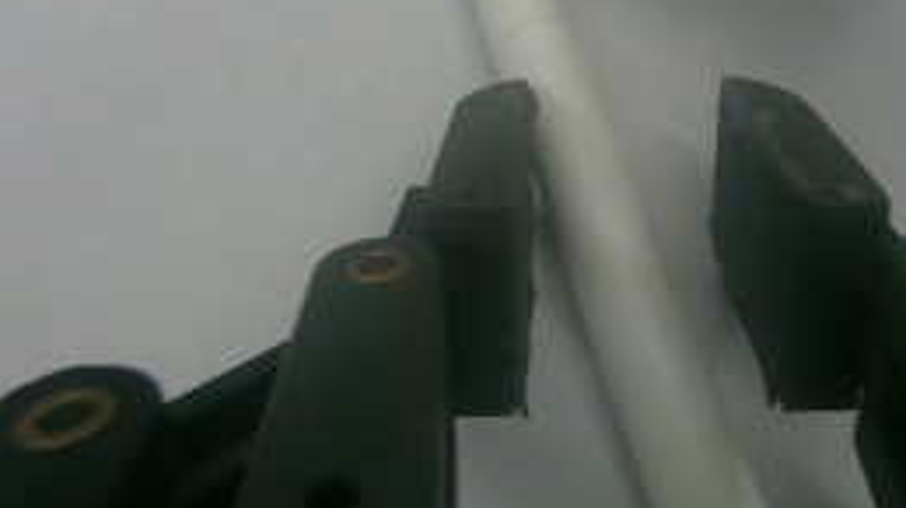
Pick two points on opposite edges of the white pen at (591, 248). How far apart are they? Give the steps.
Actual span ≈ 1.0 cm
Edge pixels: (563, 260), (644, 227)
Span in pixels = sqrt((644 - 563)^2 + (260 - 227)^2) = 87 px
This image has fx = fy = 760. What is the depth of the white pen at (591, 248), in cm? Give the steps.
Distance = focal length * actual span / span in pixels = 760 * 1.0 / 87 = 8.7 cm
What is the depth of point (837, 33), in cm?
12.3
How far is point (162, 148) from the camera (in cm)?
11.8
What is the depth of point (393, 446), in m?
0.052
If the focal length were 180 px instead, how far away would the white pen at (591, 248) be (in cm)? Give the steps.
Distance = focal length * actual span / span in pixels = 180 * 1.0 / 87 = 2.1 cm
